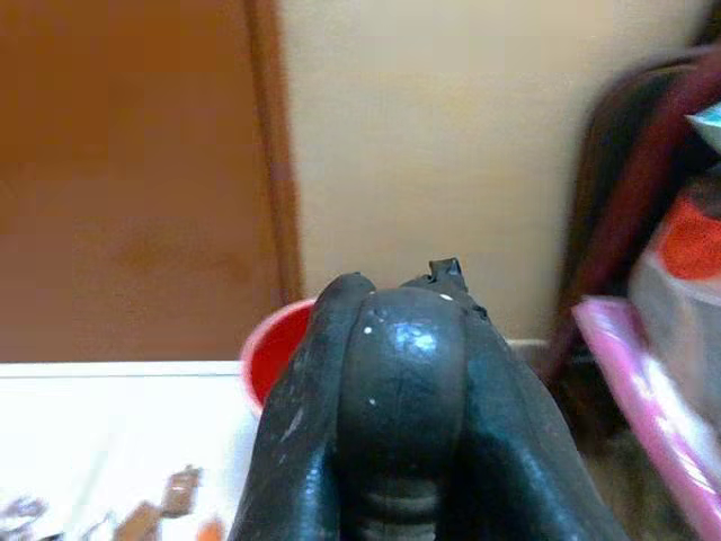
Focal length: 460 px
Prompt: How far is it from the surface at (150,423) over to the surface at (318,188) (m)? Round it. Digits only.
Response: 0.60

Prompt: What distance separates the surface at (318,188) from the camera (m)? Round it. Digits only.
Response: 0.72

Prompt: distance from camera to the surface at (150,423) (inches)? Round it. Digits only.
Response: 36

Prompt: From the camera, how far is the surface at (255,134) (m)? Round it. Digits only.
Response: 0.67

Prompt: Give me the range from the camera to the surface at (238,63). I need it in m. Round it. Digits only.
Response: 0.61

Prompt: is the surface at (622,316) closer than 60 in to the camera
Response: yes

